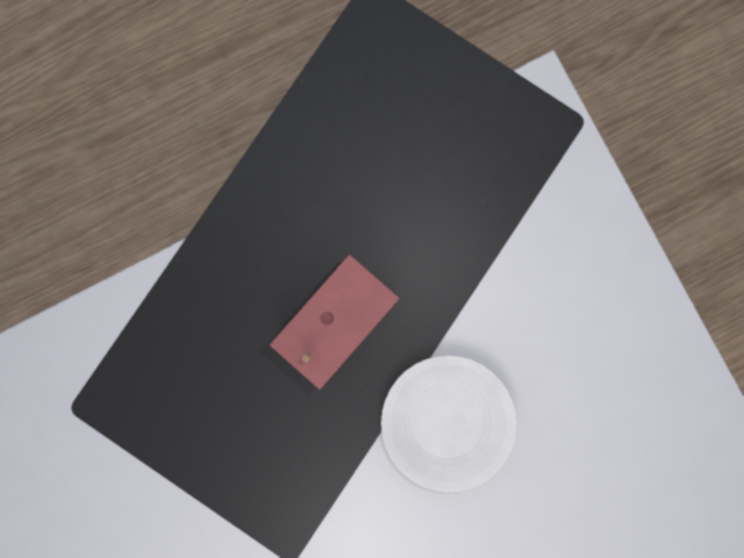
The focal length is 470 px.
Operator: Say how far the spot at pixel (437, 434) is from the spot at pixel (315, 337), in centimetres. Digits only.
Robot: 17.4
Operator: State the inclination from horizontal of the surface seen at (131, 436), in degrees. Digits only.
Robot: 0
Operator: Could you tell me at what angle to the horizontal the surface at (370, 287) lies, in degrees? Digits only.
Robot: 0
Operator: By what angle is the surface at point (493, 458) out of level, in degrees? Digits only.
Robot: 16
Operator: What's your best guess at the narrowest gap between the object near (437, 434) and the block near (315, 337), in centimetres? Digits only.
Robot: 5.7
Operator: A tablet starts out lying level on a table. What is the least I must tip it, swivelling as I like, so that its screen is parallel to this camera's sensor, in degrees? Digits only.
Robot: 3
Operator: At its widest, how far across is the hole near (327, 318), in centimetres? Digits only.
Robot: 1.3
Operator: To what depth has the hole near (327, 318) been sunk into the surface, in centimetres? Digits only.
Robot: 0.7
